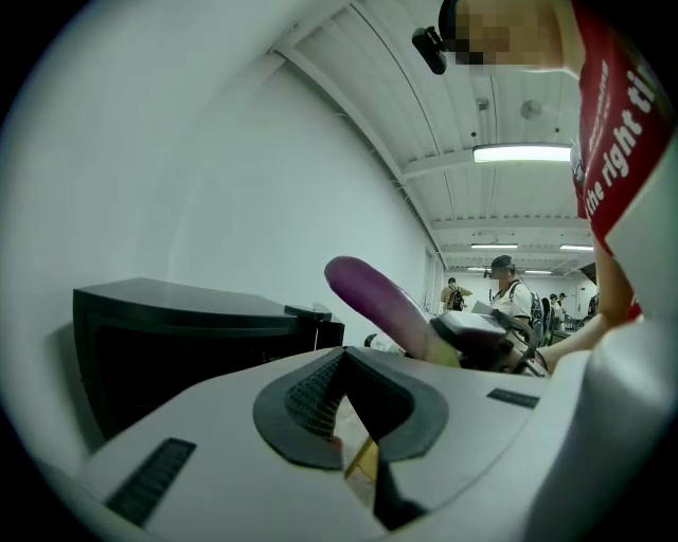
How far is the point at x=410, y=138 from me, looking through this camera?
1.50 m.
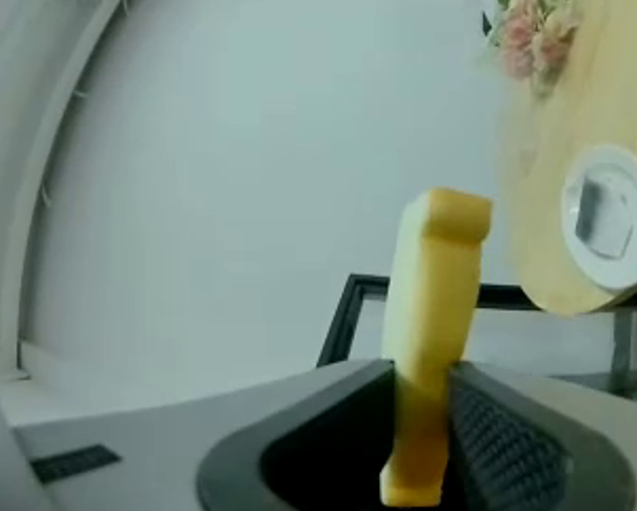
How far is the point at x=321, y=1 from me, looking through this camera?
1.25 m.
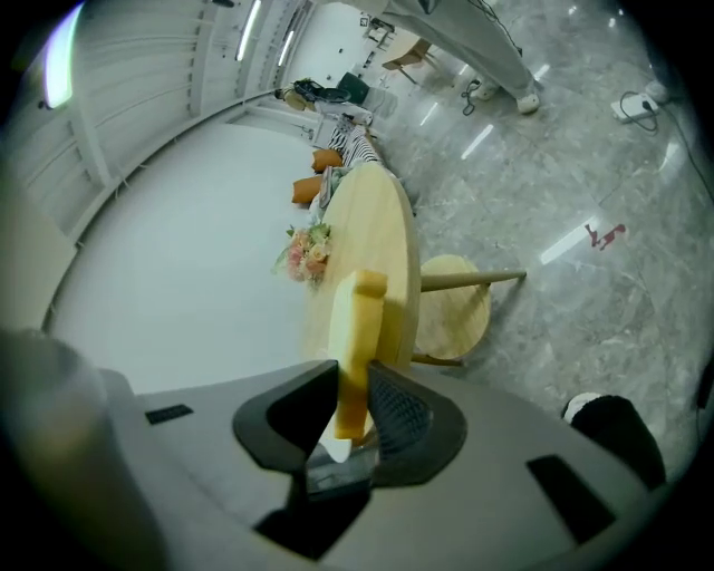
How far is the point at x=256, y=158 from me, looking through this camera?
1.58 m.
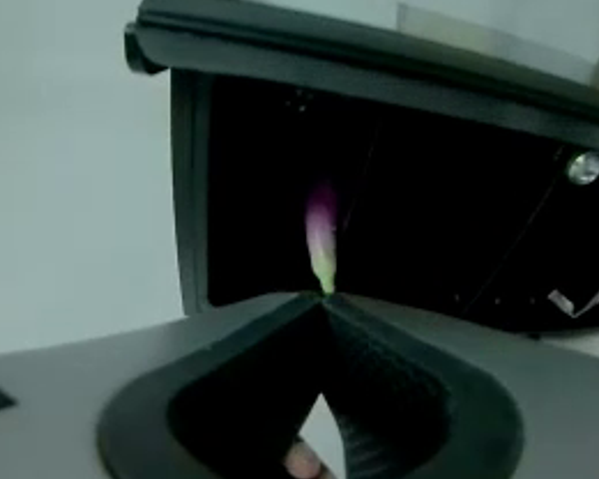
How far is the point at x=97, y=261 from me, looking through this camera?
0.61 m.
